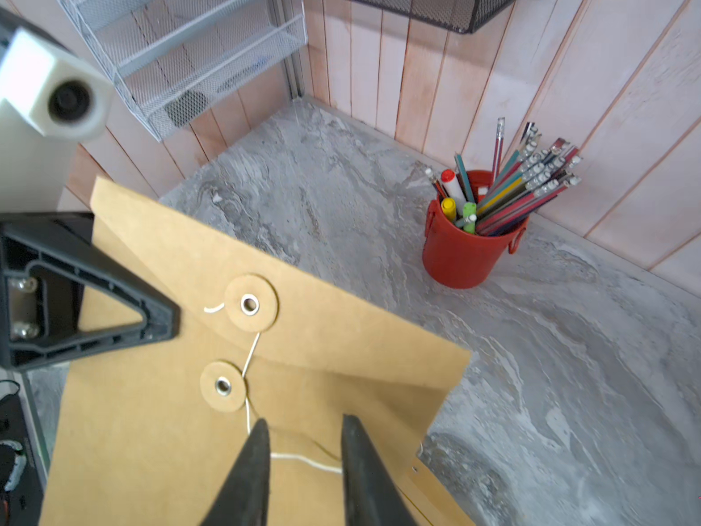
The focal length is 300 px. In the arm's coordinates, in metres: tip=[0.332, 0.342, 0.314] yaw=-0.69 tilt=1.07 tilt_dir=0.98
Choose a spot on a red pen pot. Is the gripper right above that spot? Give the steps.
Red pen pot: pixel (459, 255)
Spot straight below the gripper: (327, 447)
Offset right in the image ≈ 0.141 m
Offset up in the image ≈ 0.201 m
Image right, in the arm's axes = (cos(yaw), sin(yaw)) = (cos(-0.69), sin(-0.69)) = (0.771, -0.637)
Image up, in the arm's axes = (-sin(yaw), cos(yaw)) = (0.637, 0.771)
Move = offset right × image right + offset up × image up = 0.141 × (0.771, -0.637) + 0.201 × (0.637, 0.771) = (0.237, 0.065) m
Target = tip + move = (0.332, 0.342) + (0.237, 0.065) = (0.569, 0.407) m
Distance to move = √(0.237² + 0.065²) = 0.246 m
Lined up (within 0.02 m)? 0.246 ≥ 0.02, so no
